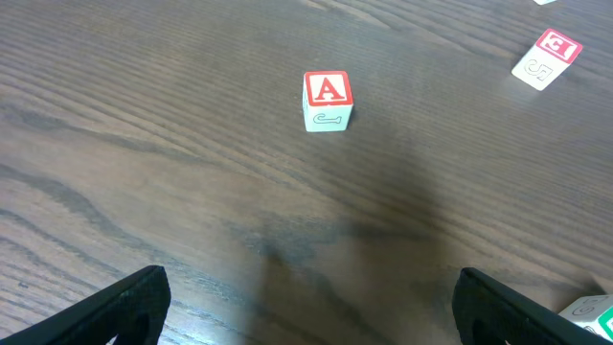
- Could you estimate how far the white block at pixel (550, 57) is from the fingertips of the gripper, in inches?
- Roughly 10.5 inches.
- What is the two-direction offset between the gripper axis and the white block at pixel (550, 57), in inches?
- 7.4 inches right, then 1.9 inches up.
